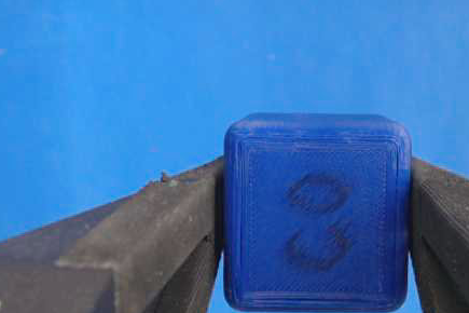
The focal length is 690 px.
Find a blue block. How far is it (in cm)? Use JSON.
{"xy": [318, 213], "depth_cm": 13.9}
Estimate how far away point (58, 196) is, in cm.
35.1
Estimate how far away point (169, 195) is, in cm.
12.9
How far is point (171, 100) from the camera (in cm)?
34.6
